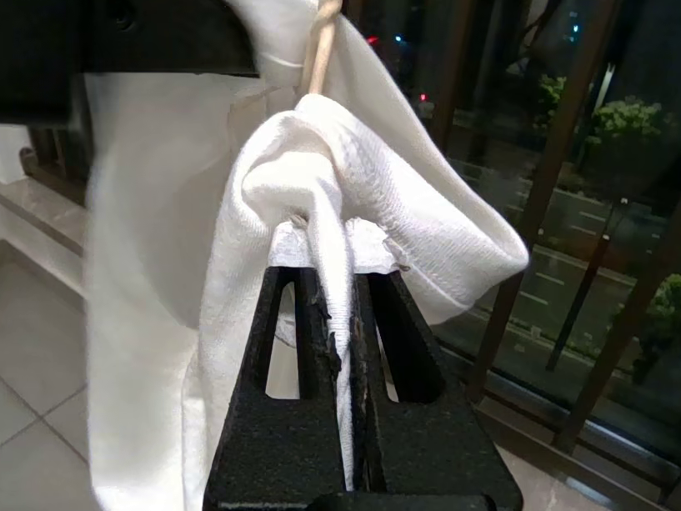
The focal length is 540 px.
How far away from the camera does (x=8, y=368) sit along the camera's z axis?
1.173 m

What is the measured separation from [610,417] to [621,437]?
1.33 inches

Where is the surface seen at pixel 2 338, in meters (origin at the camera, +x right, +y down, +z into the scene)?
(-0.834, 0.207, 1.247)

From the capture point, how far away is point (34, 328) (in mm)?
1284

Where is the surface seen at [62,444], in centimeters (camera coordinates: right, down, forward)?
(-56.2, 38.4, 103.4)

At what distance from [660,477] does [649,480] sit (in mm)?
18

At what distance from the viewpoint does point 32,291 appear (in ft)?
4.572

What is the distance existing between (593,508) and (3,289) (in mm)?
1433

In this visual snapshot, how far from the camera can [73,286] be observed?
4.298 ft

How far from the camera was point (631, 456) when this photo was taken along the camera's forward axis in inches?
29.25

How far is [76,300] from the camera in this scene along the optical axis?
1.334 meters

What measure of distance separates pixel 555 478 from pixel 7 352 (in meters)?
1.181

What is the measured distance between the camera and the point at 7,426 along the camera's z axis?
105.1 cm

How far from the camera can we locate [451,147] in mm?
693
